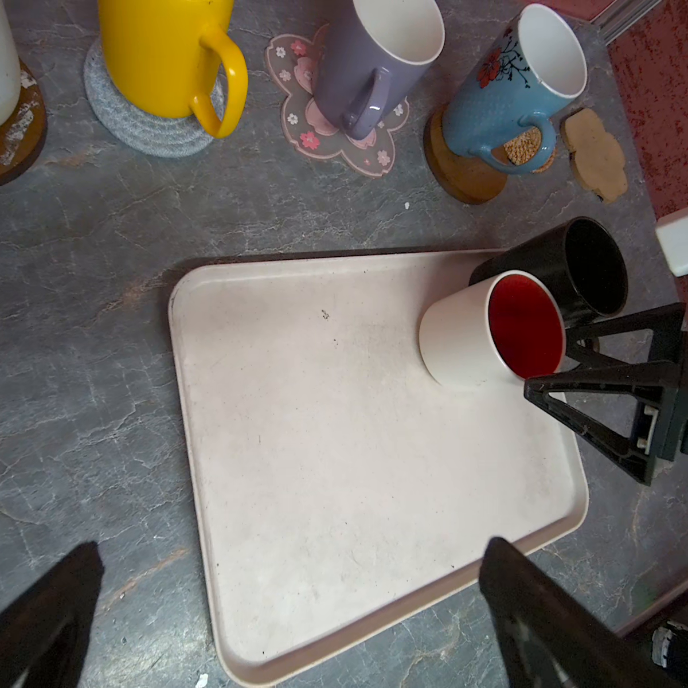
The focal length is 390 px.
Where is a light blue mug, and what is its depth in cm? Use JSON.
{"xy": [526, 79], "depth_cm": 31.5}
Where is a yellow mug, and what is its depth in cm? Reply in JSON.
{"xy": [167, 41], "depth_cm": 23.3}
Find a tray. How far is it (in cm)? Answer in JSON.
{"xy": [362, 474], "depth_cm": 31.5}
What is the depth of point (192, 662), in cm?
25.0
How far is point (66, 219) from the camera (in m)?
0.270
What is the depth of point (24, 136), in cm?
25.8
